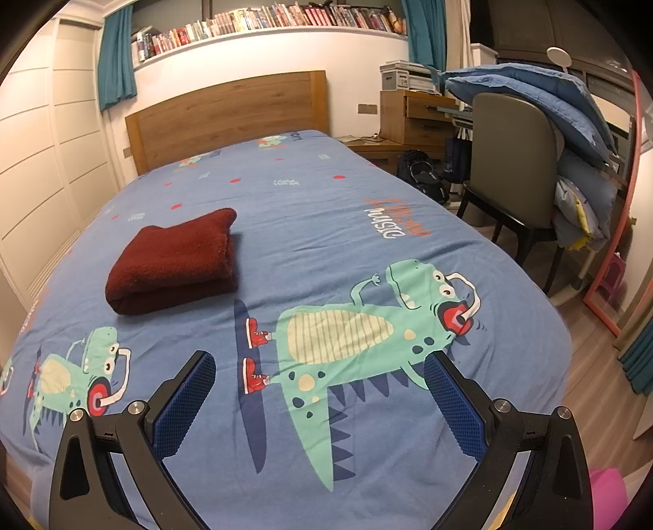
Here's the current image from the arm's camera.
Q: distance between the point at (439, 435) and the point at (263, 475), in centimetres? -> 18.0 cm
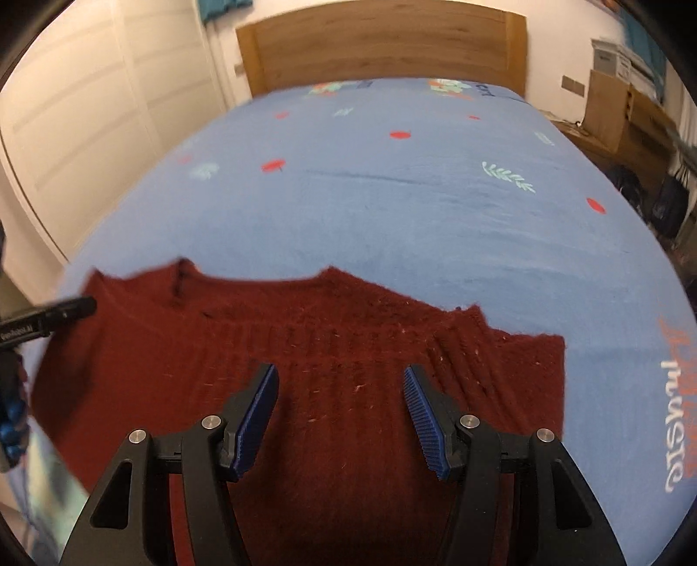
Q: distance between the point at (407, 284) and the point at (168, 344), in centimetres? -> 19.0 cm
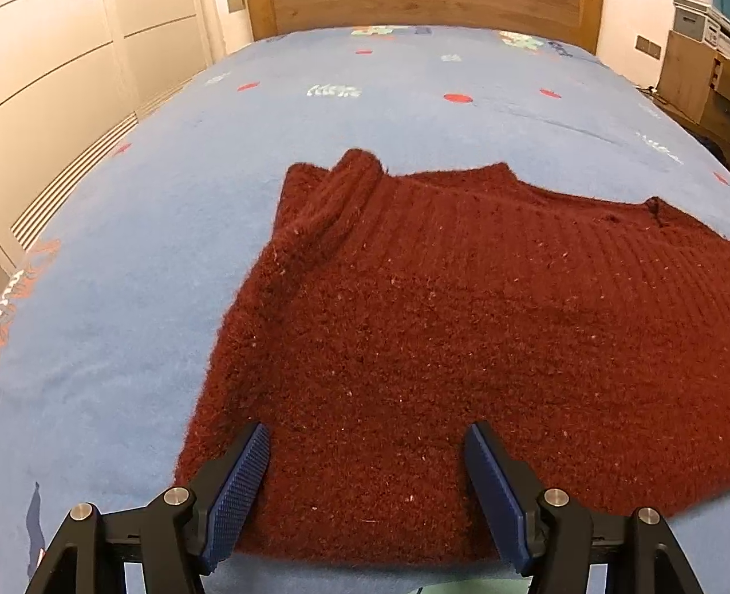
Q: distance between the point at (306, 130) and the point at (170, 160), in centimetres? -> 19.9 cm
